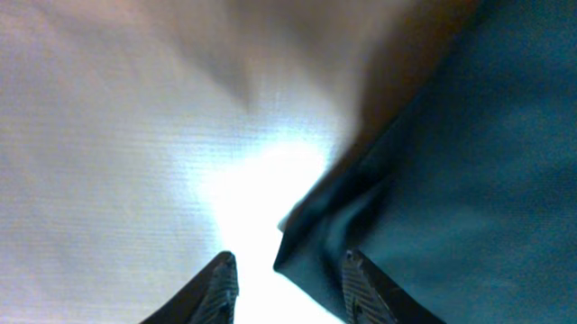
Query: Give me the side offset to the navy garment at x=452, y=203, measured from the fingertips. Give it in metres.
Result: 0.084 right
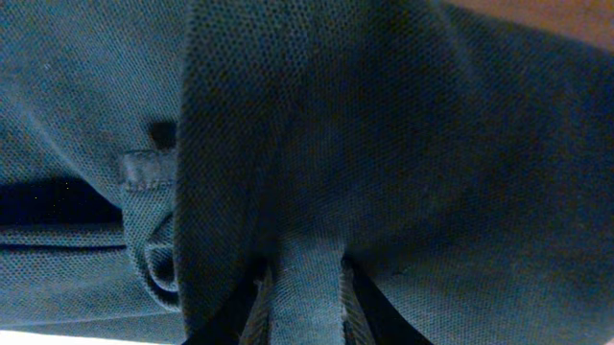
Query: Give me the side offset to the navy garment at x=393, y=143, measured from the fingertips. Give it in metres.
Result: 0.025 right
